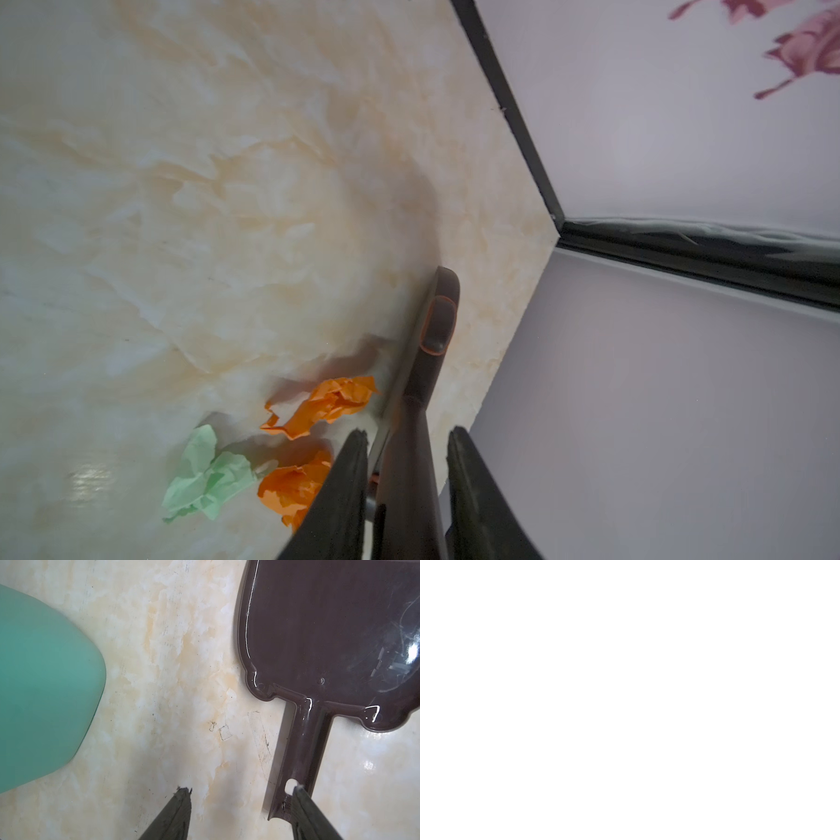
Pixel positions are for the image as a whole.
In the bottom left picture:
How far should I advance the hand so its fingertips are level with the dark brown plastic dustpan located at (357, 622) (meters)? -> 0.100 m
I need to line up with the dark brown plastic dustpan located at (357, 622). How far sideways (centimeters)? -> 10.2 cm to the right
